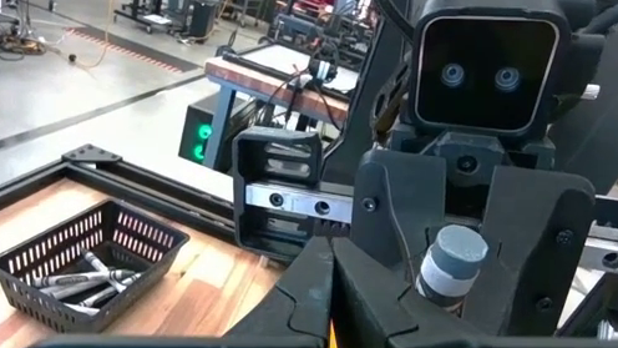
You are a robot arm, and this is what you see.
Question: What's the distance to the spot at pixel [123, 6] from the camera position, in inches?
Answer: I'd estimate 218.1 inches.

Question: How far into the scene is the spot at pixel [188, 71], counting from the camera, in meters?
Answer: About 4.564 meters from the camera.

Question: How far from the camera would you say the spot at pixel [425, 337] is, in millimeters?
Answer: The depth is 57 millimeters.

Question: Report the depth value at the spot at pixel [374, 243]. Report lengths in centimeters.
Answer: Close to 13.8 centimeters.

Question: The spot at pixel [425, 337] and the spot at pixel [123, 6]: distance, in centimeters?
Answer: Close to 648.7 centimeters.

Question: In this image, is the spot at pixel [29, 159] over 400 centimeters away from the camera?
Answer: Nope

